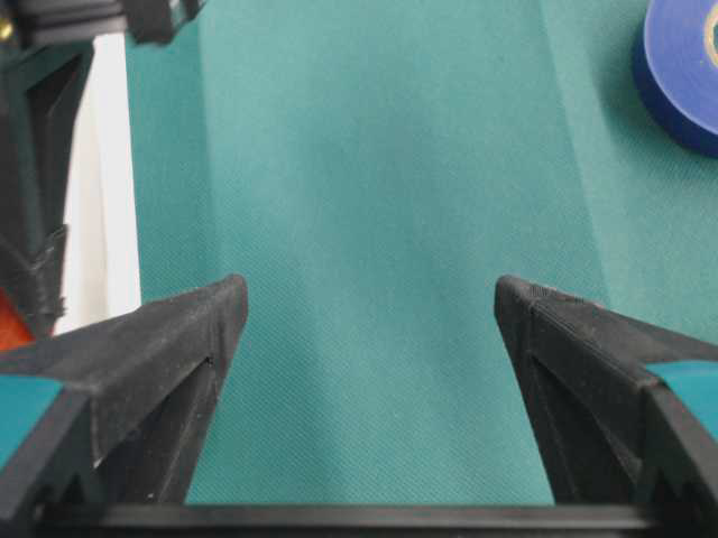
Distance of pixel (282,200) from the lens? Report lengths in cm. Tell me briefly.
About 25.5 cm.
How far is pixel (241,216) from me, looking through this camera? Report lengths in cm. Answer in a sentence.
Pixel (241,216) sits about 25.5 cm away.
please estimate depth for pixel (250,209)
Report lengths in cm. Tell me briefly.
Close to 25.5 cm.
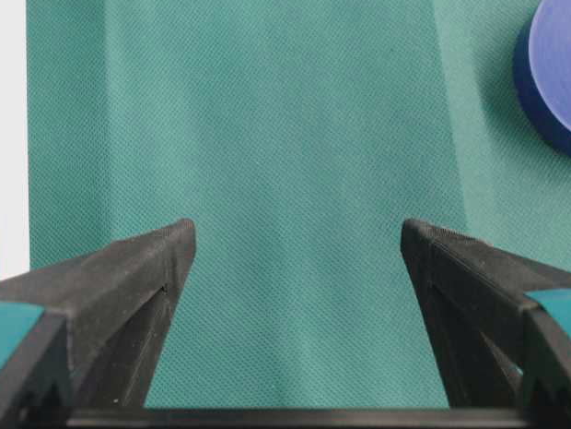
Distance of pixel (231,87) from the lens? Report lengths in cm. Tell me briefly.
About 22.5 cm.
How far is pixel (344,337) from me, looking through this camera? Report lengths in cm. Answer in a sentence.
Pixel (344,337) sits about 21.0 cm away.
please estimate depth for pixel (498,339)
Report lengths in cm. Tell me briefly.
Close to 10.4 cm.
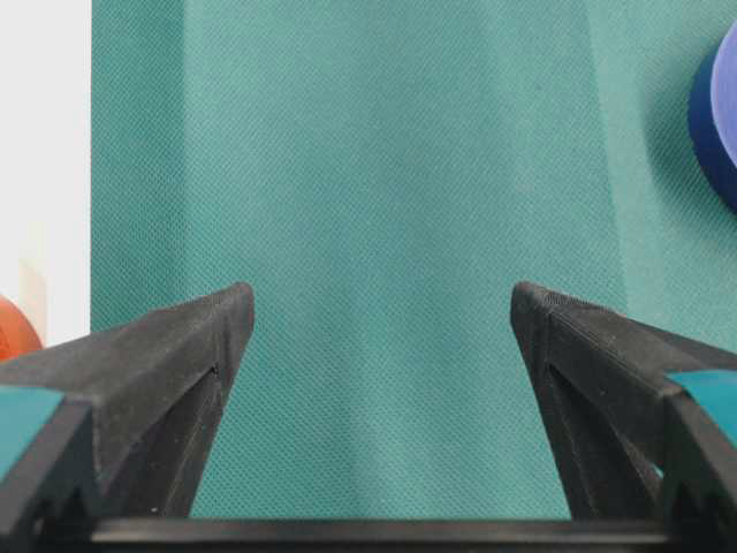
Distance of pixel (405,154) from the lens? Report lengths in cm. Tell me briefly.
About 22.5 cm.
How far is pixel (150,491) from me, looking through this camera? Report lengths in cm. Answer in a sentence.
Pixel (150,491) sits about 12.5 cm away.
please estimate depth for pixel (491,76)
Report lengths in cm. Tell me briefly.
Close to 22.7 cm.
